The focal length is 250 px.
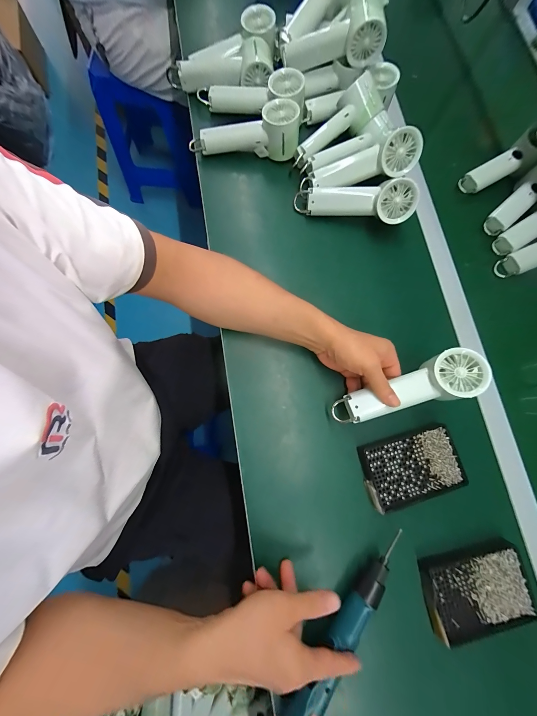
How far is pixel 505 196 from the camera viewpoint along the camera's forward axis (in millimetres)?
506

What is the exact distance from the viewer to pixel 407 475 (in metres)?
0.368

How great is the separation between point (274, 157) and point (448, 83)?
517 mm

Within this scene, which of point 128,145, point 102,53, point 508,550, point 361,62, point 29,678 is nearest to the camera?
point 29,678

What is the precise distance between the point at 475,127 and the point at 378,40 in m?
0.366

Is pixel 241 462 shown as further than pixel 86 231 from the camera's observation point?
Yes

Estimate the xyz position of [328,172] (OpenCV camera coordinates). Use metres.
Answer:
(0.104, -0.320, 0.437)

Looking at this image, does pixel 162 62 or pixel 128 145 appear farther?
pixel 128 145

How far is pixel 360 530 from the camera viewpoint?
358 mm

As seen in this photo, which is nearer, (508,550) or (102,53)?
(508,550)

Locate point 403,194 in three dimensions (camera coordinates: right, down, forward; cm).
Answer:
(21.8, -26.4, 41.0)

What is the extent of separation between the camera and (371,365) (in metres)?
0.321

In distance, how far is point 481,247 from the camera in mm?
495

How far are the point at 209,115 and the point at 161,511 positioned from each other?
0.758 metres

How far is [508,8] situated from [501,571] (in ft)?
4.280

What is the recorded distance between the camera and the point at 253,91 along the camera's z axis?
450 mm

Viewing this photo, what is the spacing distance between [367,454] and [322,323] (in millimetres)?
200

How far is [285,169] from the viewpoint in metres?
0.480

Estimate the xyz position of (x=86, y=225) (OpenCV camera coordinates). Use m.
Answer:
(-0.181, -0.132, 0.252)

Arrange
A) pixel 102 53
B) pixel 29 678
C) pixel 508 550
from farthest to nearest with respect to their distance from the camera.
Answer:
pixel 102 53 → pixel 508 550 → pixel 29 678

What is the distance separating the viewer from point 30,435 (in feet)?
0.655

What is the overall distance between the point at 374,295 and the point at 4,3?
7.225ft

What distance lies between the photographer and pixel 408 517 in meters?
0.414
